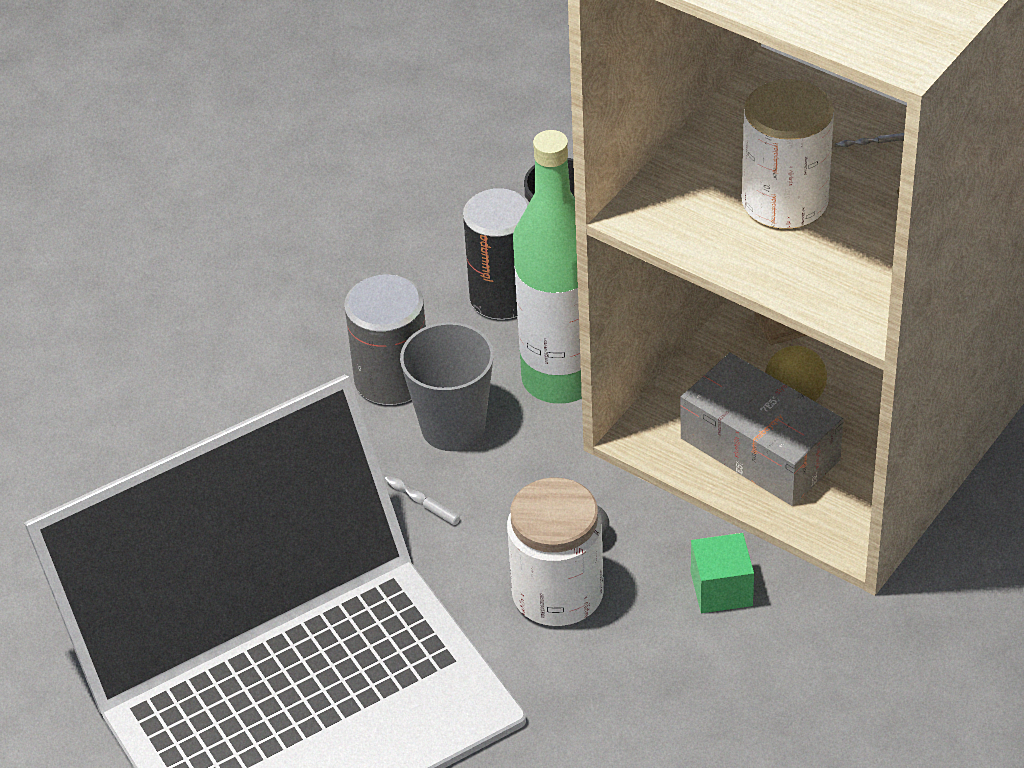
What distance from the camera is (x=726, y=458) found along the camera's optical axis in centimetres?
242.6

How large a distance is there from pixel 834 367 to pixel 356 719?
595mm

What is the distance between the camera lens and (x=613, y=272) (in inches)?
91.93

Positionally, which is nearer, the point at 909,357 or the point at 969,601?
the point at 909,357

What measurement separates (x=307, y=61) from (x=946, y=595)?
38.46 inches

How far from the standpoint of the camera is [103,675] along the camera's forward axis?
2.26m

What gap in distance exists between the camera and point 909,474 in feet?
7.46

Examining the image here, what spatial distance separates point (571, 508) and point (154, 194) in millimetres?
702

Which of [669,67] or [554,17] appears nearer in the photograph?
[669,67]

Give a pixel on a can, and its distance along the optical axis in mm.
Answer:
(382,334), 2445 mm

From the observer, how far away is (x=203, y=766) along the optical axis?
2.23m

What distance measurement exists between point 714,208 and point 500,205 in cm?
32.8

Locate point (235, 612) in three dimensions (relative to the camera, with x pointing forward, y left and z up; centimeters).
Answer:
(230.6, 24.3, -20.0)

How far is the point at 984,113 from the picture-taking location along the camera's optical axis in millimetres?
2045

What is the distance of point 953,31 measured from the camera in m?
1.96

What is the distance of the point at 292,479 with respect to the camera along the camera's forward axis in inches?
90.57

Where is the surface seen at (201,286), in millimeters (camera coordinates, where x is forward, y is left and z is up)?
(2643, 312, 98)

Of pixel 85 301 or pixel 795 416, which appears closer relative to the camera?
pixel 795 416
